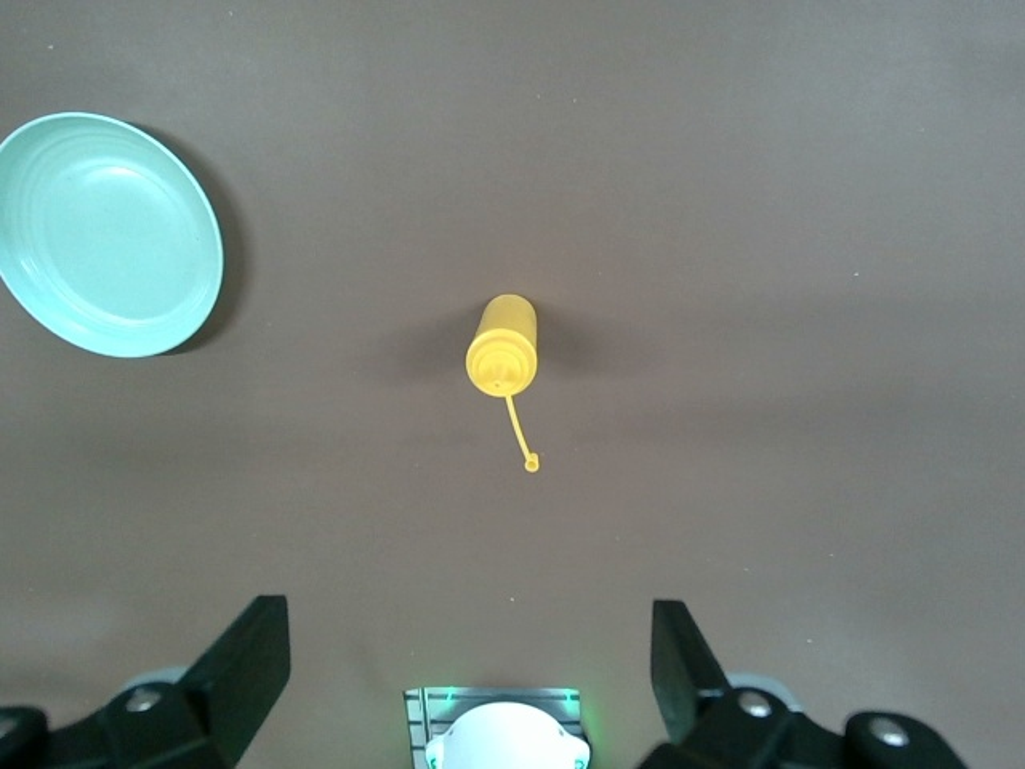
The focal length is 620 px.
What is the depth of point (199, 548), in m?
0.640
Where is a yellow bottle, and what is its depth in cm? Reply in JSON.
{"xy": [503, 348], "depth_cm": 40.6}
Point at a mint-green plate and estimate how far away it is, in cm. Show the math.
Position in the image: (112, 255)
Endpoints: (111, 119), (111, 354)
Size in pixels = 354 - 119 = 235 px
Physical size: about 19.7 cm
Distance from the camera = focal length * physical size / size in pixels = 620 * 19.7 / 235 = 52.0 cm
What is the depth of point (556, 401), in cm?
57.1
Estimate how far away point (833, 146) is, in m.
0.490
